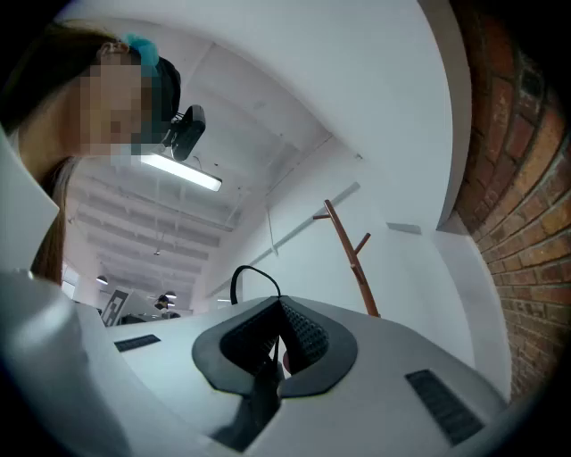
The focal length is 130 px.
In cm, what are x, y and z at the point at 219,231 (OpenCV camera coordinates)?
(-176.2, 11.1, 341.0)

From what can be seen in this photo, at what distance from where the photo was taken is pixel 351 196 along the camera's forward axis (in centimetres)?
116.2

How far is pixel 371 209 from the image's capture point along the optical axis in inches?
38.86

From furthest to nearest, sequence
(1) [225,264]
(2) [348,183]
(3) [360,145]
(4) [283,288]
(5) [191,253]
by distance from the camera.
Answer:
(5) [191,253] > (1) [225,264] > (4) [283,288] > (2) [348,183] > (3) [360,145]

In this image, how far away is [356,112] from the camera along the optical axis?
0.507 m

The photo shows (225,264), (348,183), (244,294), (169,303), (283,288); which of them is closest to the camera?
(348,183)

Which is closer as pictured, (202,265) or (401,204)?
(401,204)

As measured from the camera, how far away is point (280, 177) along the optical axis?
84.21 inches

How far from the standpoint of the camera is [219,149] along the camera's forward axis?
169.4 cm

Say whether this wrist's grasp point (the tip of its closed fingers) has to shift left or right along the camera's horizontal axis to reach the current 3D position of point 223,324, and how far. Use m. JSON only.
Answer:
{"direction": "left", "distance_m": 0.028}

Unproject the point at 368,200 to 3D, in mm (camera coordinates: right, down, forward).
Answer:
(707, -230, 1024)

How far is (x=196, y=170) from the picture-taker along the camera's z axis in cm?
142.0

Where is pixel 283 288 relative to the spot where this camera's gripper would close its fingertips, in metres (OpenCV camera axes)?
(-0.018, 0.645, 1.347)

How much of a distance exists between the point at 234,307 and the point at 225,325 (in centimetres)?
2.1

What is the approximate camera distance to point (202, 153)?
169.4 centimetres

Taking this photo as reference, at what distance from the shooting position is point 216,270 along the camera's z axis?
3.298 metres

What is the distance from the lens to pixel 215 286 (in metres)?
3.040

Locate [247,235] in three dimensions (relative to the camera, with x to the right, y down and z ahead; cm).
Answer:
(-70.4, 14.3, 244.4)

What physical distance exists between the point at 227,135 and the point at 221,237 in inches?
109.91

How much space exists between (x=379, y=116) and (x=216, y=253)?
4257mm

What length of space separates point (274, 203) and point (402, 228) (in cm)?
168.7

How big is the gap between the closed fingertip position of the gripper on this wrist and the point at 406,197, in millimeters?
1004

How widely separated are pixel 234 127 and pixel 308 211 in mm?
1485

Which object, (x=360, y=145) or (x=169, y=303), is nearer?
(x=360, y=145)

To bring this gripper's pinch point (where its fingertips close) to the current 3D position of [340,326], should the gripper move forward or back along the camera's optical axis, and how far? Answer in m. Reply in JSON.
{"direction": "back", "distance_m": 0.047}

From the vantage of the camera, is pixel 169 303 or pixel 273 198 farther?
pixel 169 303

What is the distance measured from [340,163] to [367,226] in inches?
29.87
